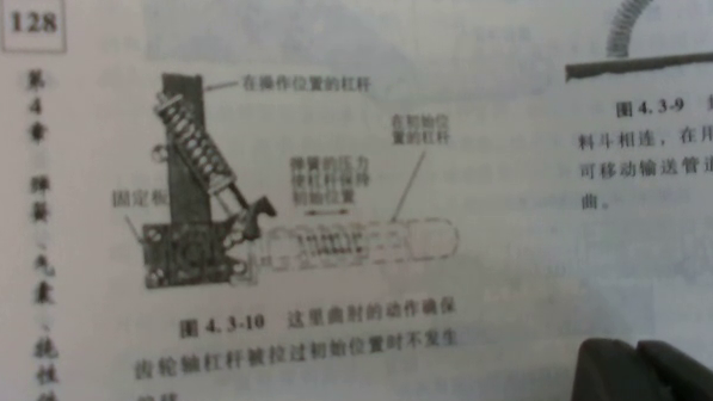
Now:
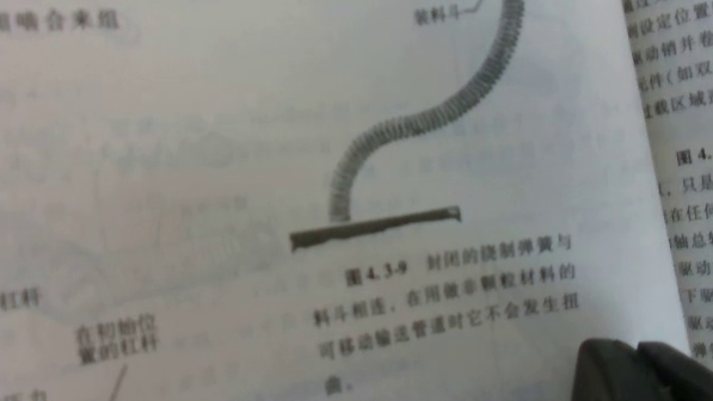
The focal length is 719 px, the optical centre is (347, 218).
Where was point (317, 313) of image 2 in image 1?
[582, 137]
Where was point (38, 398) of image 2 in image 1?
[362, 162]
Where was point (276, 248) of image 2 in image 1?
[552, 76]
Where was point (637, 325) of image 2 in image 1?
out of view
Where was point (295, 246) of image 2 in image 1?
[569, 76]
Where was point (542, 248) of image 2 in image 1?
out of view
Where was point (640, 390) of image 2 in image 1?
on the gripper
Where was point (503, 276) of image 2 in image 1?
out of view
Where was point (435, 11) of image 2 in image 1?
out of view
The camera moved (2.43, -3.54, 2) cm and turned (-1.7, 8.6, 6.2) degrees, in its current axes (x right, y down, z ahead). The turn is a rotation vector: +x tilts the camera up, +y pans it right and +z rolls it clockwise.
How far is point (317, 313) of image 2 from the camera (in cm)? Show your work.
In image 1: (582, 137)
Lens distortion: small
With the camera's turn undone = (582, 137) rotated by (1.7, -8.6, -6.2) degrees = (457, 100)
Parallax in y = 100 − 313 = -213 px
Pixels from centre = 100 − 218 = -118 px
Depth = (focal length × move down − pixels from centre × move ahead) / parallax = (719 × (-3.54) − (-118) × 2) / (-213) = (-2545.26 − (-236)) / (-213) = -2309.26 / (-213) = 10.8 cm
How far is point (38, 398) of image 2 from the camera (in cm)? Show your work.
In image 1: (362, 162)
Lens distortion: small
With the camera's turn undone = (362, 162) rotated by (1.7, -8.6, -6.2) degrees = (246, 144)
Parallax in y = 144 − 398 = -254 px
Pixels from centre = 144 − 218 = -74 px
Depth = (focal length × move down − pixels from centre × move ahead) / parallax = (719 × (-3.54) − (-74) × 2) / (-254) = (-2545.26 − (-148)) / (-254) = -2397.26 / (-254) = 9.4 cm
